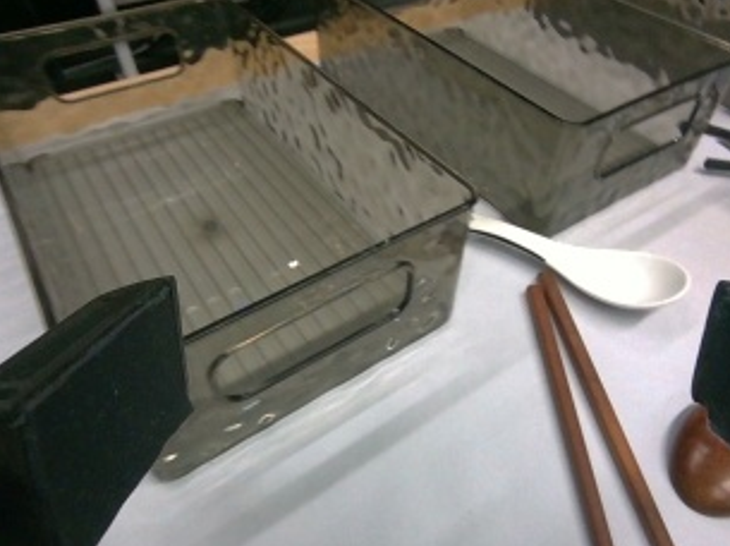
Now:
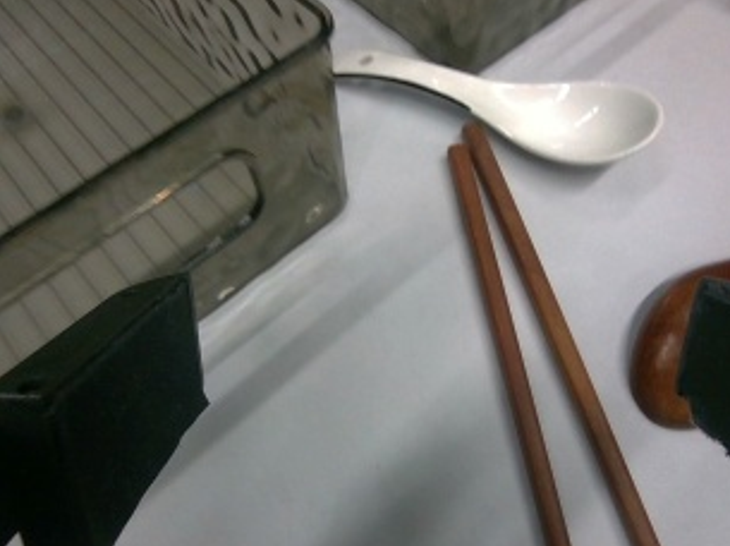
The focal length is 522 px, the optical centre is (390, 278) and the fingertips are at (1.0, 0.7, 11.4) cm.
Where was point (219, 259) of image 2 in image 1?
[368, 338]
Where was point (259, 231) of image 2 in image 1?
[400, 321]
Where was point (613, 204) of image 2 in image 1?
[653, 341]
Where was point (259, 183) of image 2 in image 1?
[410, 286]
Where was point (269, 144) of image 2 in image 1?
[424, 263]
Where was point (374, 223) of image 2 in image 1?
[470, 333]
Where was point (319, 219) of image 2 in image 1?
[434, 323]
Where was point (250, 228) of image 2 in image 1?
[396, 317]
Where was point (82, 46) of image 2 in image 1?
[263, 188]
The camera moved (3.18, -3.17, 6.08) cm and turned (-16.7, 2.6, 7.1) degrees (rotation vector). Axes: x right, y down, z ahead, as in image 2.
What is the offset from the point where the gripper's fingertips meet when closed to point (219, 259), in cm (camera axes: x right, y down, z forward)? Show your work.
Match in image 1: (368, 338)
Lens distortion: small
Without the rotation = (368, 338) rotated by (16.7, -2.6, -7.1) degrees = (342, 189)
Shift in x = 342 - 219 = 123 px
Pixels from centre = 342 - 390 = -48 px
Depth = (focal length * move right - pixels from centre * move ahead) / shift = (522 * 3.18 - (-48) * 6.08) / 123 = (1659.96 - (-291.84)) / 123 = 1951.8 / 123 = 15.9 cm
Right of the camera = (x - centre x) * depth / focal length = (219 - 390) * 15.9 / 522 = -5.2 cm
Down from the camera = (y - centre y) * depth / focal length = (259 - 278) * 15.9 / 522 = -0.6 cm
From the fingertips = (right, down, depth) - fingertips = (-5.2, -0.6, 15.9) - (1.0, 0.7, 11.4) = (-6.2, -1.3, 4.5) cm
If I closed now, would that point be between the fingertips? no
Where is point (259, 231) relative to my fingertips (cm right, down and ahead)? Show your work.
Match in image 1: (400, 321)
Lens distortion: small
Without the rotation = (400, 321) rotated by (16.7, -2.6, -7.1) degrees = (372, 167)
Shift in x = 372 - 259 = 113 px
Pixels from centre = 372 - 390 = -18 px
Depth = (focal length * move right - pixels from centre * move ahead) / shift = (522 * 3.18 - (-18) * 6.08) / 113 = (1659.96 - (-109.44)) / 113 = 1769.4 / 113 = 15.7 cm
Right of the camera = (x - centre x) * depth / focal length = (259 - 390) * 15.7 / 522 = -3.9 cm
Down from the camera = (y - centre y) * depth / focal length = (231 - 278) * 15.7 / 522 = -1.4 cm
From the fingertips = (right, down, depth) - fingertips = (-3.9, -1.4, 15.7) - (1.0, 0.7, 11.4) = (-4.9, -2.1, 4.3) cm
If I closed now, would that point be between the fingertips? no
